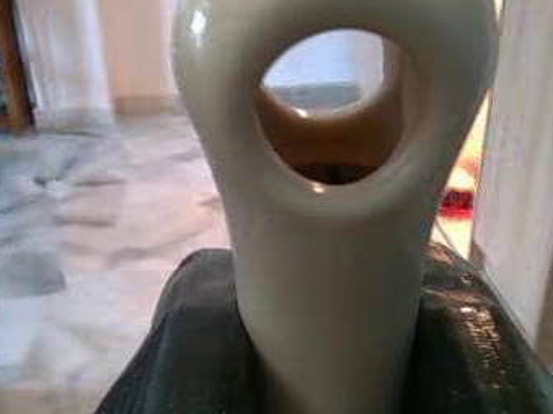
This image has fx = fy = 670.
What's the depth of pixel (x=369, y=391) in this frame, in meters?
approximately 0.073 m
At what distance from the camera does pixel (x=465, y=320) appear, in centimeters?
approximately 7.3 cm
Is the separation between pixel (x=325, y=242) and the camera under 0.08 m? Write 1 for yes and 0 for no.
1
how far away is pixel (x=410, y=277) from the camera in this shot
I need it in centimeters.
approximately 6.7 cm
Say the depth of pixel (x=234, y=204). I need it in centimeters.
approximately 6.6 cm
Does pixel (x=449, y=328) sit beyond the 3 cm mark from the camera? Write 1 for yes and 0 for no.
1
